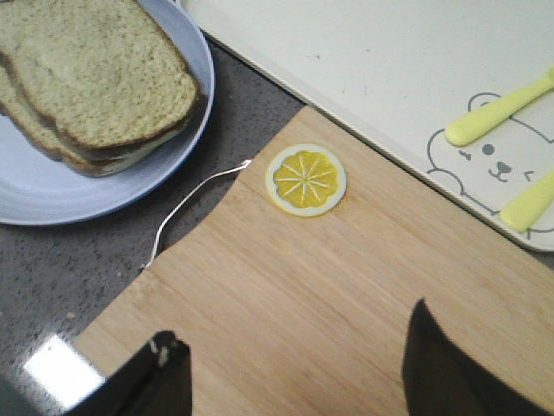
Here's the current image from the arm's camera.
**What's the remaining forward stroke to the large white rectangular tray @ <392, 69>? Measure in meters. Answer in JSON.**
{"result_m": 0.337}

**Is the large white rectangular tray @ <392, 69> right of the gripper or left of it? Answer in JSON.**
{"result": "right"}

